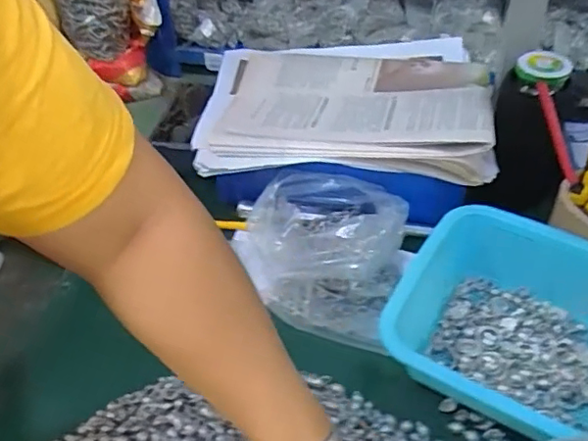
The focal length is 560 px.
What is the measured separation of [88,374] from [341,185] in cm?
30.3

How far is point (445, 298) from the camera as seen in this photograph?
0.527m

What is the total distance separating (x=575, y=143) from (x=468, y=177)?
206 mm

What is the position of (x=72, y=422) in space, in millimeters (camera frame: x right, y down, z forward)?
(-185, 169, 463)

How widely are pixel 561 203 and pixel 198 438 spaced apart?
1.231 feet

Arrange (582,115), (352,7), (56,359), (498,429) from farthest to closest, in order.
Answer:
(352,7) → (582,115) → (56,359) → (498,429)

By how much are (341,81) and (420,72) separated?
9.2 cm

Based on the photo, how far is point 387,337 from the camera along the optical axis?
431 millimetres

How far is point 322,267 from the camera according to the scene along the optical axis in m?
0.503

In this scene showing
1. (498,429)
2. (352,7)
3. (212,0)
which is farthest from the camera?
(212,0)

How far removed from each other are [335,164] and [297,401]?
279 millimetres

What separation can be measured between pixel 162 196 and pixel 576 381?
37.4cm

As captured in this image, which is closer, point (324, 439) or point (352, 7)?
point (324, 439)

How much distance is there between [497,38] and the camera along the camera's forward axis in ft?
6.794

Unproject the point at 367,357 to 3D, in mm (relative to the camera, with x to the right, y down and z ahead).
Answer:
(67, 123, 502)

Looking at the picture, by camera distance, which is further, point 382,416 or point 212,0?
point 212,0

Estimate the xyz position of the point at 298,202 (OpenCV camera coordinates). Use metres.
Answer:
(0.005, -0.019, 0.590)

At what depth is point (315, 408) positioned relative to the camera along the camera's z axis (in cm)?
35.5

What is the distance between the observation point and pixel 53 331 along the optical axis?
0.531 metres

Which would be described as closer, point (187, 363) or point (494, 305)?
point (187, 363)

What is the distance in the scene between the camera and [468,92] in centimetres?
58.0

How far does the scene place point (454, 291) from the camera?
0.534 metres

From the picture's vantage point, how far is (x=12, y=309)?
150.0 cm
